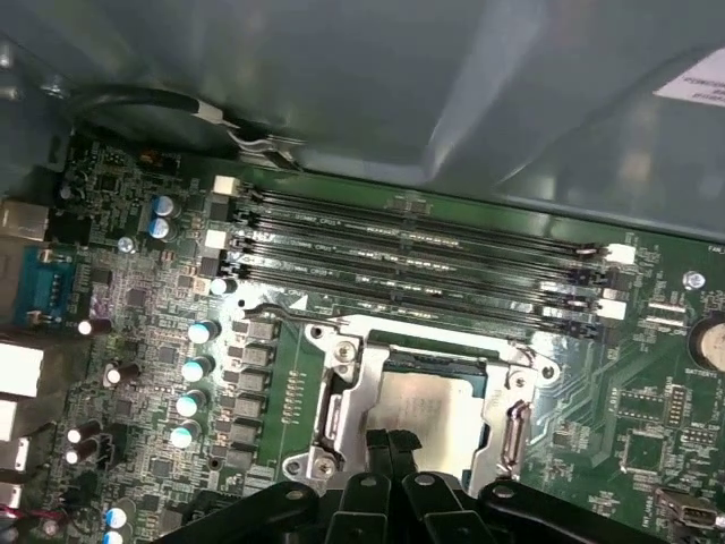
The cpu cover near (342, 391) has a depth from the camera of 17.7 cm.
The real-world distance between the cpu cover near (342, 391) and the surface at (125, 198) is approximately 11.7 cm.
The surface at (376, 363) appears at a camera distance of 17.3 cm.
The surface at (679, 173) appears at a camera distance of 11.6 cm.
